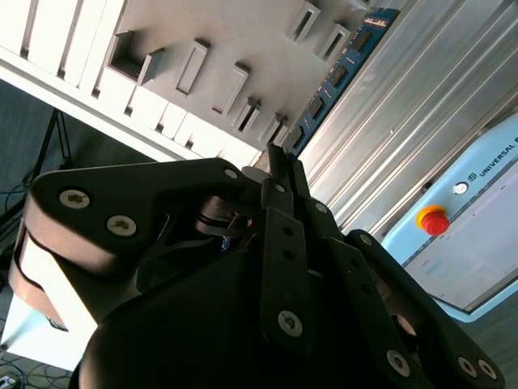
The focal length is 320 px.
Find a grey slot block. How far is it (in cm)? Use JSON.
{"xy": [198, 50], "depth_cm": 32.3}
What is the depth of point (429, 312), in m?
0.10
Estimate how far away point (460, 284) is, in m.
0.46
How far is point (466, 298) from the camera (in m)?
0.48
